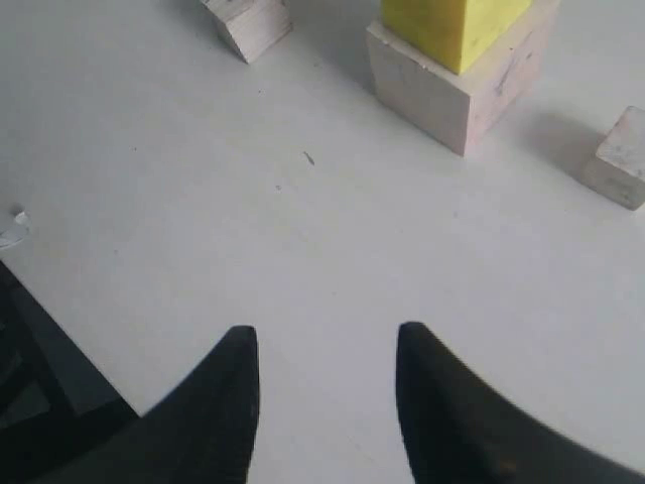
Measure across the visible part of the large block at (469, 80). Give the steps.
Actual span ≈ 11.0 cm
Opposite edges: (377, 93), (538, 72)
Span in pixels = √((538 − 377)² + (93 − 72)²) = 162 px
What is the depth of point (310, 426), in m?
0.317
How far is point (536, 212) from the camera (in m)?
0.327
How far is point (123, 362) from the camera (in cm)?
36.1
